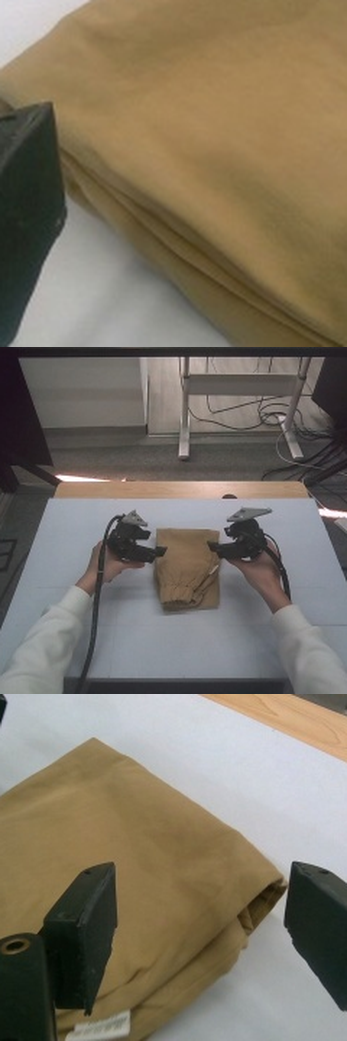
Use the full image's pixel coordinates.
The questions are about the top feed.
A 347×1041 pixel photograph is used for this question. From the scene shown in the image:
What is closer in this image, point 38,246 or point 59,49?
point 38,246

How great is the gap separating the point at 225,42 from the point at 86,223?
84 millimetres

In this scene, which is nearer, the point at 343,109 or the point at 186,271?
the point at 186,271

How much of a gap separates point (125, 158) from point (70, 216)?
29 millimetres

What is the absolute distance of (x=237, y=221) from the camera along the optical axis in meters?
0.156

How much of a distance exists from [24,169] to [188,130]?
0.278 ft

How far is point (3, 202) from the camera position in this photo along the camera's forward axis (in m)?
0.082

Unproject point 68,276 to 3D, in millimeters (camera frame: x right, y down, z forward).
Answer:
(-33, 33, 159)

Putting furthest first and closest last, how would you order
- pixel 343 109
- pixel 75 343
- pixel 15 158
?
pixel 343 109 > pixel 75 343 > pixel 15 158

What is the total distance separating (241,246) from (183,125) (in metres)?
0.046

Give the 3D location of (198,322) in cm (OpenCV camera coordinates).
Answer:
(0.8, 4.7, 15.5)

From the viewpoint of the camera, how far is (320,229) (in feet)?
0.507

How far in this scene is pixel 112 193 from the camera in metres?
0.160

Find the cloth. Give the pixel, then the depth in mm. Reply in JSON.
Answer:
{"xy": [216, 142], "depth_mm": 167}

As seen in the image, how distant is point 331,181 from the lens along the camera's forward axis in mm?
165

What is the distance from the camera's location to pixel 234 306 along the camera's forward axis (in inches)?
5.94

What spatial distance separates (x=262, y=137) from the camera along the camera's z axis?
0.561ft

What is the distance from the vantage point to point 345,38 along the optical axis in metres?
0.198
